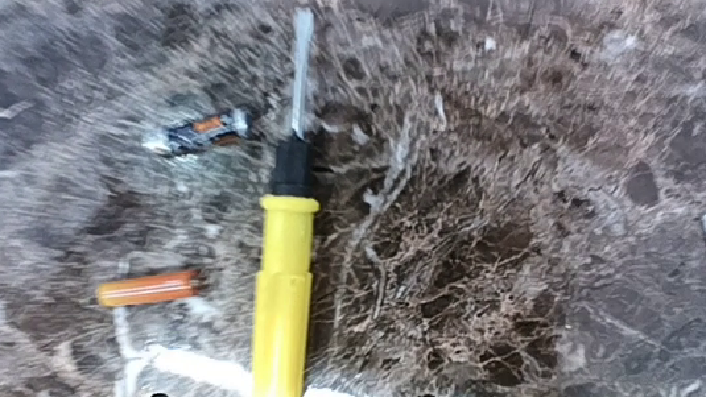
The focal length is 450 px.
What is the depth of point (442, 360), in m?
0.15
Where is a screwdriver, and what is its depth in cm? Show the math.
Position in the image: (283, 288)
Edge pixels: (266, 215), (313, 217)
Span in pixels = sqrt((313 - 266)^2 + (217 - 215)^2) = 47 px
True span: about 1.6 cm
Distance from the camera = focal length * true span / span in pixels = 450 * 1.6 / 47 = 15.3 cm
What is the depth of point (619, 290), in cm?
13.3
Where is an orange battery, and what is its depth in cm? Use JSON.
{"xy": [174, 286], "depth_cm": 16.3}
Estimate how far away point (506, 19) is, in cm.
14.8
